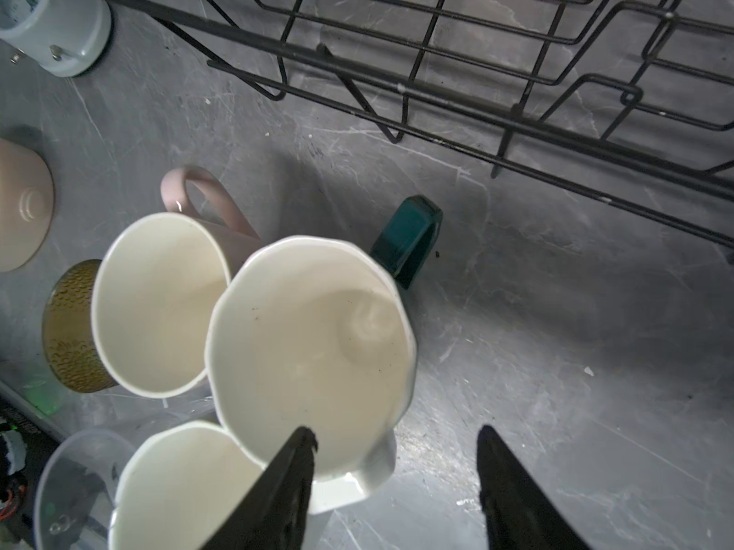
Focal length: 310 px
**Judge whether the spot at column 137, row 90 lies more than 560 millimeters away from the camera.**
no

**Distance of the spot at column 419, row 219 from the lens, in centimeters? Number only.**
12.7

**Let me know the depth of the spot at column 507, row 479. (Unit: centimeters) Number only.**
7.0

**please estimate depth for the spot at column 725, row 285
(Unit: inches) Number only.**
6.6

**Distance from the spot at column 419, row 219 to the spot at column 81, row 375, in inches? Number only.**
8.4

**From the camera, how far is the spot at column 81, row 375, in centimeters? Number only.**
19.7

